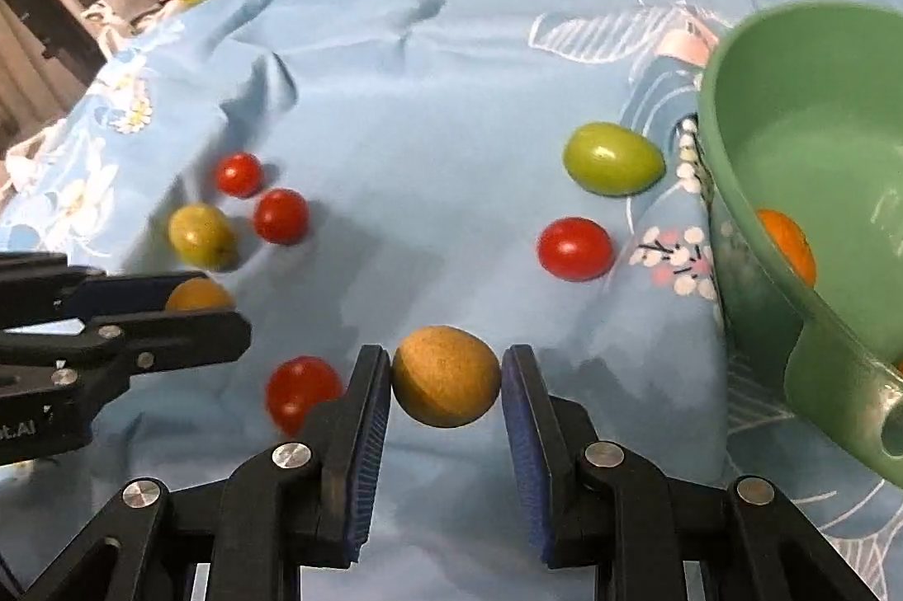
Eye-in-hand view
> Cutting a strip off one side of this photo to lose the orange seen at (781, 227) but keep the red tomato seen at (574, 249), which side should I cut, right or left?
Right.
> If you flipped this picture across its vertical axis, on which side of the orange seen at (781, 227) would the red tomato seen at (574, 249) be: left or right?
Right.
